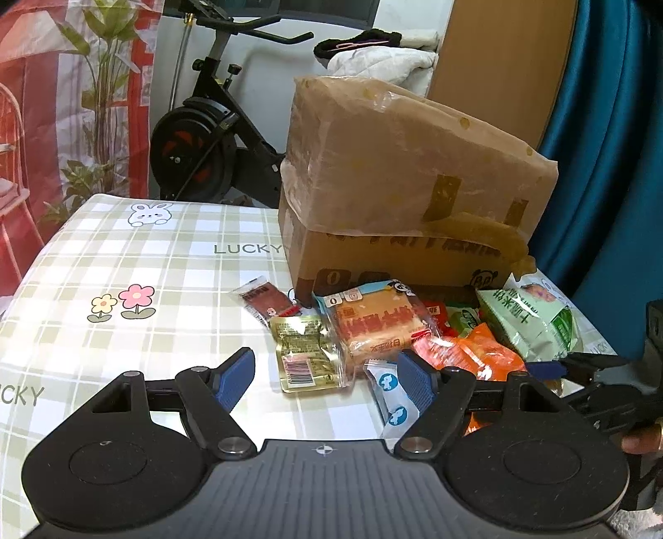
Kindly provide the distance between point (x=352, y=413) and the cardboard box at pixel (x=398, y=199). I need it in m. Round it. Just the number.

0.18

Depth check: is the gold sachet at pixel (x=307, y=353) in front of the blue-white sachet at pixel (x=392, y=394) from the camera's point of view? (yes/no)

no

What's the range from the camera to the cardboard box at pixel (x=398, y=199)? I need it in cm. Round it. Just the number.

26

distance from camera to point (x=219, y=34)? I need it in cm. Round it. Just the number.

87

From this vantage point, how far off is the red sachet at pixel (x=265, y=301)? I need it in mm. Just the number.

315

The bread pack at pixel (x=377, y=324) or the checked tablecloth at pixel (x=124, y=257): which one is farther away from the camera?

checked tablecloth

